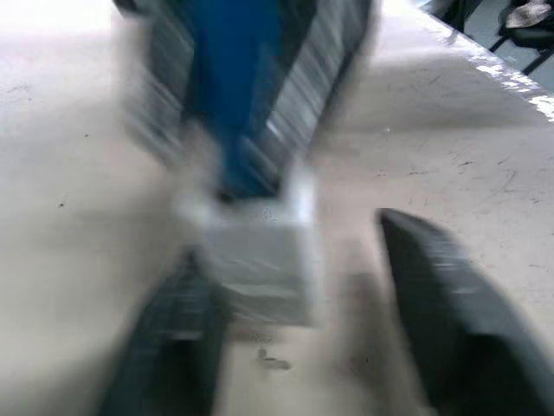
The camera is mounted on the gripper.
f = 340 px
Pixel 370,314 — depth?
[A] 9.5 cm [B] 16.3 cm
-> A
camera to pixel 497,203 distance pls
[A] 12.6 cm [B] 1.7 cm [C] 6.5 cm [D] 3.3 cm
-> A
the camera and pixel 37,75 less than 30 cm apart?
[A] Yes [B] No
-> A
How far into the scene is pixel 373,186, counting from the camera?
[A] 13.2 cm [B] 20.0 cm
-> A
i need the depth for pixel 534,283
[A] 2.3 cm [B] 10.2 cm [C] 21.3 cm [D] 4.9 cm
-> B
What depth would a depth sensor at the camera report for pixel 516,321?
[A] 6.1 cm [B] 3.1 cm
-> A
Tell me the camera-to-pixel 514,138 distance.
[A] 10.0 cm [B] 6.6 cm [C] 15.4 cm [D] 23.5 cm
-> C
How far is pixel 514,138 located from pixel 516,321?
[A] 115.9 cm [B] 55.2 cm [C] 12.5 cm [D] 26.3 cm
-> C
